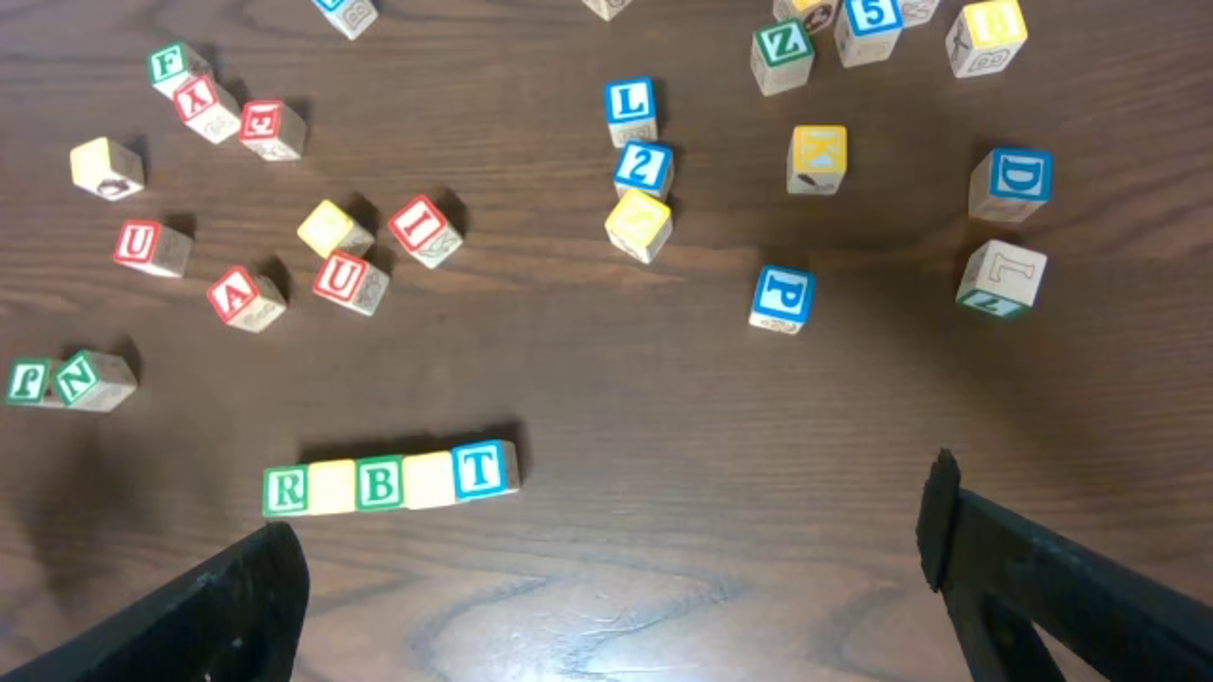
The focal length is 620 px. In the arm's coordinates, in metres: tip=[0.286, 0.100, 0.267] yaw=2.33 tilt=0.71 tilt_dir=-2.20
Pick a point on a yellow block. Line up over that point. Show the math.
Yellow block: at (427, 466)
Going straight down, the gripper lands at: (674, 524)
Error right in the image ≈ -0.140 m
Error up in the image ≈ 0.031 m
Image right, in the arm's axes = (cos(yaw), sin(yaw)) = (cos(2.33), sin(2.33)) = (-0.688, 0.725)
Image up, in the arm's axes = (-sin(yaw), cos(yaw)) = (-0.725, -0.688)
Move = error right × image right + error up × image up = -0.140 × (-0.688, 0.725) + 0.031 × (-0.725, -0.688) = (0.074, -0.123) m
Target = tip + move = (0.286, 0.100) + (0.074, -0.123) = (0.360, -0.023) m
Length of the move = √(0.074² + (-0.123)²) = 0.144 m
Lined up before the move (within 0.02 m)? 0.144 ≥ 0.02, so no
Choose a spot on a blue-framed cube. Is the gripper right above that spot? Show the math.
Blue-framed cube: at (781, 309)
Going straight down, the gripper lands at: (674, 524)
Error right in the image ≈ 0.064 m
Error up in the image ≈ 0.116 m
Image right, in the arm's axes = (cos(yaw), sin(yaw)) = (cos(2.33), sin(2.33)) = (-0.688, 0.725)
Image up, in the arm's axes = (-sin(yaw), cos(yaw)) = (-0.725, -0.688)
Move = error right × image right + error up × image up = 0.064 × (-0.688, 0.725) + 0.116 × (-0.725, -0.688) = (-0.128, -0.033) m
Target = tip + move = (0.286, 0.100) + (-0.128, -0.033) = (0.158, 0.067) m
Length of the move = √((-0.128)² + (-0.033)²) = 0.132 m
Lined up (within 0.02 m)? 0.132 ≥ 0.02, so no
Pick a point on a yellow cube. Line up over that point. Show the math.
Yellow cube: at (637, 224)
Going straight down, the gripper lands at: (674, 524)
Error right in the image ≈ -0.016 m
Error up in the image ≈ 0.172 m
Image right, in the arm's axes = (cos(yaw), sin(yaw)) = (cos(2.33), sin(2.33)) = (-0.688, 0.725)
Image up, in the arm's axes = (-sin(yaw), cos(yaw)) = (-0.725, -0.688)
Move = error right × image right + error up × image up = -0.016 × (-0.688, 0.725) + 0.172 × (-0.725, -0.688) = (-0.114, -0.130) m
Target = tip + move = (0.286, 0.100) + (-0.114, -0.130) = (0.172, -0.030) m
Length of the move = √((-0.114)² + (-0.130)²) = 0.173 m
Lined up before the move (within 0.02 m)? 0.173 ≥ 0.02, so no
